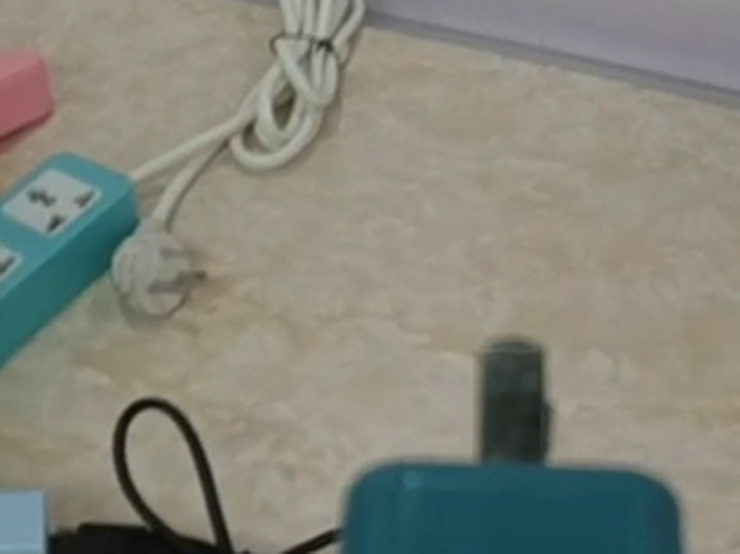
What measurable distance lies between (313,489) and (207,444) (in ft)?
0.153

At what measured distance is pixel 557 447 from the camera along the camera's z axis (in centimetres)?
45.2

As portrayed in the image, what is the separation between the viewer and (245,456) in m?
0.455

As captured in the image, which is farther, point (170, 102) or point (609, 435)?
point (170, 102)

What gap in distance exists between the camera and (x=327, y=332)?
0.500 metres

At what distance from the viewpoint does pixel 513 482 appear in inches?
3.47

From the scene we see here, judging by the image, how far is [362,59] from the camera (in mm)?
645

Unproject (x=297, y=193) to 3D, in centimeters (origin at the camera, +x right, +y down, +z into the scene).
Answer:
(-3.4, -3.9, 56.6)

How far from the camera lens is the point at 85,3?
0.700 m

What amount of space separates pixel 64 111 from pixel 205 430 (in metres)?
0.234

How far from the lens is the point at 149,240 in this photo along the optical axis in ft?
1.644

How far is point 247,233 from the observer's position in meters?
0.547

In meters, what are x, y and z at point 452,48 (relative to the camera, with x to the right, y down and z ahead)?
(0.045, -0.126, 0.652)

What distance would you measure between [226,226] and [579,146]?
0.178 metres

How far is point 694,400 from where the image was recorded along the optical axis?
18.37 inches

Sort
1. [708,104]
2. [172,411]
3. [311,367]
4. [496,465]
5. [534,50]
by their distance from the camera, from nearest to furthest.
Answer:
[496,465] < [172,411] < [311,367] < [708,104] < [534,50]

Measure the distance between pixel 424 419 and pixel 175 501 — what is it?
0.100 metres

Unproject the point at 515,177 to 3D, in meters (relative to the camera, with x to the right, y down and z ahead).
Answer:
(0.070, -0.048, 0.570)

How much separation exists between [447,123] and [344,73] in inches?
2.78

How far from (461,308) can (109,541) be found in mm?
195

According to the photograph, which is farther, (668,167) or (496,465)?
(668,167)

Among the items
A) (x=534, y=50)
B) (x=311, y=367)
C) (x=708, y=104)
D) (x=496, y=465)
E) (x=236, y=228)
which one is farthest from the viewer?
(x=534, y=50)

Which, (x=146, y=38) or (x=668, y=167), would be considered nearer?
(x=668, y=167)
